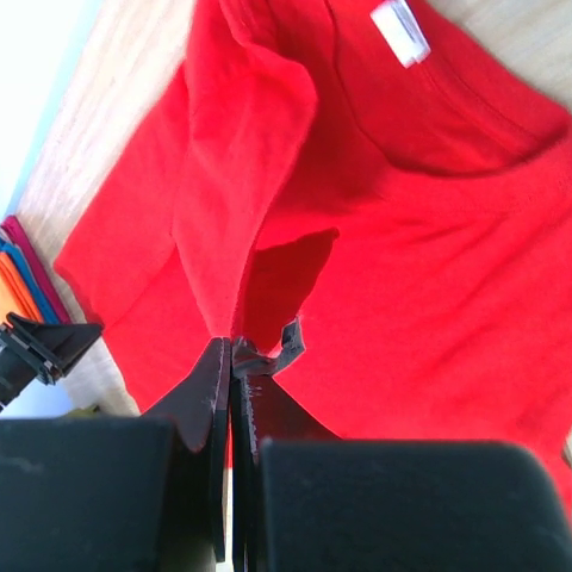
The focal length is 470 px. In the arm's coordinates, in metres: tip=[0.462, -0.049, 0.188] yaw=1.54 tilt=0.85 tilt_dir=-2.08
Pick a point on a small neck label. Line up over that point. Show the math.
Small neck label: pixel (404, 23)
Going straight down, the gripper lands at: (455, 211)
Error right in the image ≈ -0.026 m
Error up in the image ≈ 0.089 m
Image right, in the arm's axes = (cos(yaw), sin(yaw)) = (cos(1.54), sin(1.54)) = (0.031, 1.000)
Image up, in the arm's axes = (-sin(yaw), cos(yaw)) = (-1.000, 0.031)
Move = error right * image right + error up * image up = -0.026 * (0.031, 1.000) + 0.089 * (-1.000, 0.031) = (-0.090, -0.023) m
New position = tip + move = (0.462, -0.049) + (-0.090, -0.023) = (0.372, -0.072) m
Length of the move = sqrt((-0.090)^2 + (-0.023)^2) = 0.093 m
Lined up already (within 0.02 m)? 0.093 >= 0.02, so no
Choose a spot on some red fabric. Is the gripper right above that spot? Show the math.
Red fabric: pixel (312, 178)
Going straight down, the gripper lands at: (455, 211)
Error right in the image ≈ -0.089 m
Error up in the image ≈ 0.001 m
Image right, in the arm's axes = (cos(yaw), sin(yaw)) = (cos(1.54), sin(1.54)) = (0.031, 1.000)
Image up, in the arm's axes = (-sin(yaw), cos(yaw)) = (-1.000, 0.031)
Move = error right * image right + error up * image up = -0.089 * (0.031, 1.000) + 0.001 * (-1.000, 0.031) = (-0.004, -0.089) m
New position = tip + move = (0.462, -0.049) + (-0.004, -0.089) = (0.458, -0.138) m
Length of the move = sqrt((-0.004)^2 + (-0.089)^2) = 0.089 m
Lined up (within 0.02 m)? 0.089 >= 0.02, so no
